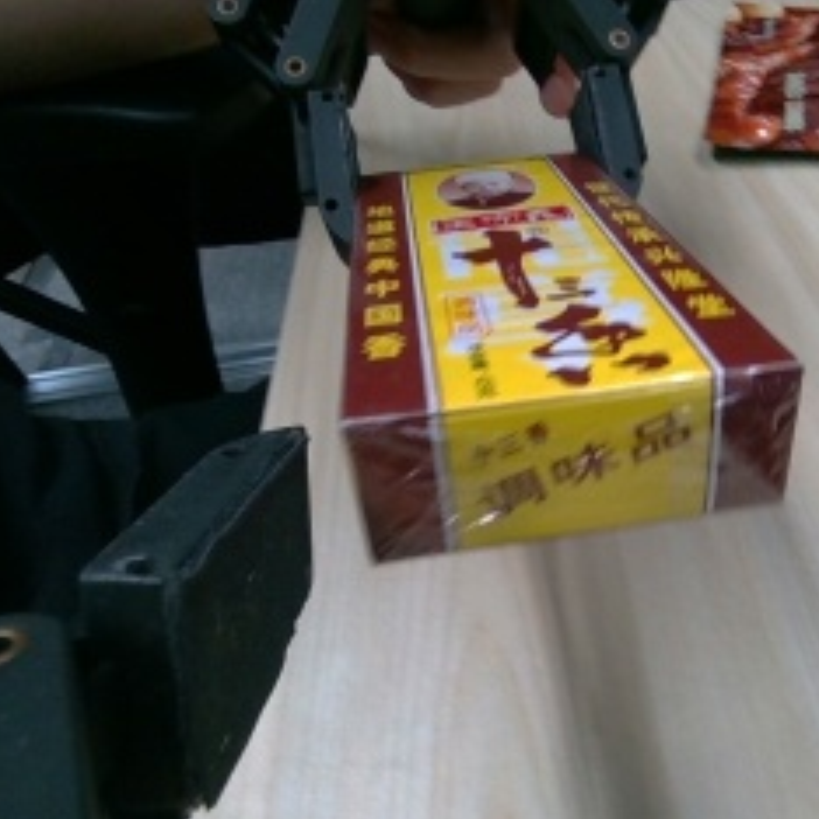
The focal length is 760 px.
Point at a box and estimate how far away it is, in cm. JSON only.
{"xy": [558, 400], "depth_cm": 9.8}
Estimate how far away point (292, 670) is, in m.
0.188
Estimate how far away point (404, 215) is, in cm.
16.0
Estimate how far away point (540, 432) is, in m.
0.100
